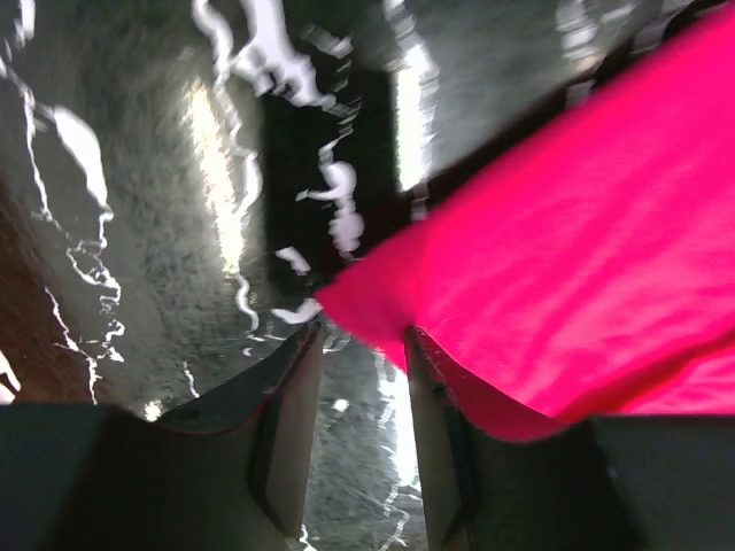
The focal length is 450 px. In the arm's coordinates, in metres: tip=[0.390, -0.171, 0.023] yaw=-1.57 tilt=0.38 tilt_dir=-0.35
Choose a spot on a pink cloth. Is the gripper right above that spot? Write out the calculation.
Pink cloth: pixel (570, 278)
Going straight down, the gripper lands at: (361, 330)
Gap right in the image ≈ 0.071 m
Gap up in the image ≈ 0.017 m
Image right, in the arm's axes = (cos(yaw), sin(yaw)) = (cos(-1.57), sin(-1.57)) = (0.001, -1.000)
Image up, in the arm's axes = (-sin(yaw), cos(yaw)) = (1.000, 0.001)
Move = gap right * image right + gap up * image up = 0.071 * (0.001, -1.000) + 0.017 * (1.000, 0.001) = (0.017, -0.071) m
Goal = tip + move = (0.390, -0.171) + (0.017, -0.071) = (0.407, -0.242) m
Length of the move = sqrt(0.017^2 + (-0.071)^2) = 0.073 m
Lined up (within 0.02 m)? 0.073 >= 0.02, so no
